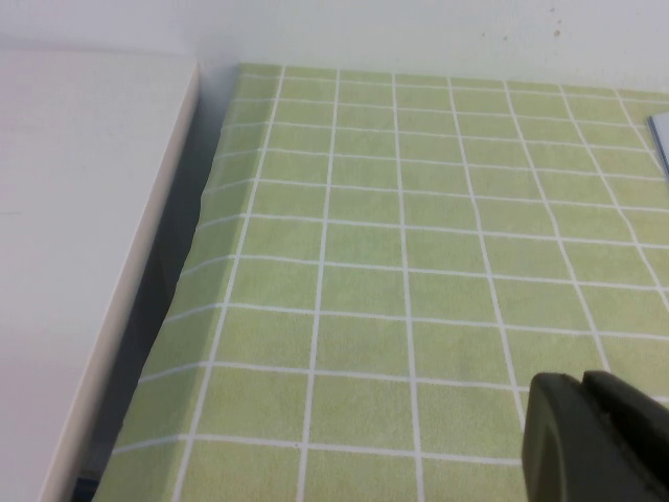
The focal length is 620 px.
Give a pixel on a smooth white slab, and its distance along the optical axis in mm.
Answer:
(84,261), 332 mm

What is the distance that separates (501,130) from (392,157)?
95mm

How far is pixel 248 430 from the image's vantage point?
261 mm

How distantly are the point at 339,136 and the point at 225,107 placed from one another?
5.45 inches

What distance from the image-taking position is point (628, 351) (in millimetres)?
309

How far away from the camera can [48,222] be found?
0.354 metres

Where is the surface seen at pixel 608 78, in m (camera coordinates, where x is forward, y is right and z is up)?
(0.528, 0.228, 0.146)

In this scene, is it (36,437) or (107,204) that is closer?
(36,437)

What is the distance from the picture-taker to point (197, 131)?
1.766 feet

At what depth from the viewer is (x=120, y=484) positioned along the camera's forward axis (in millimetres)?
243

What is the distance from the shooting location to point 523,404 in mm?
281

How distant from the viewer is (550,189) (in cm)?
41.1

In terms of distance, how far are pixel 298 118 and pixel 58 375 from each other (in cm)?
25.3

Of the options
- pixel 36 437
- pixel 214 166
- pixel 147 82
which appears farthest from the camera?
pixel 147 82

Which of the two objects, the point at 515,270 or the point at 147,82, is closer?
the point at 515,270

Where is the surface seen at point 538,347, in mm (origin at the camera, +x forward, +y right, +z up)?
(306, 99, -46)

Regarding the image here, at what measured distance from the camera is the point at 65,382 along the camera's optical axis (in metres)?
0.276

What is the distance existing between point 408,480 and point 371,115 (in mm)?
292
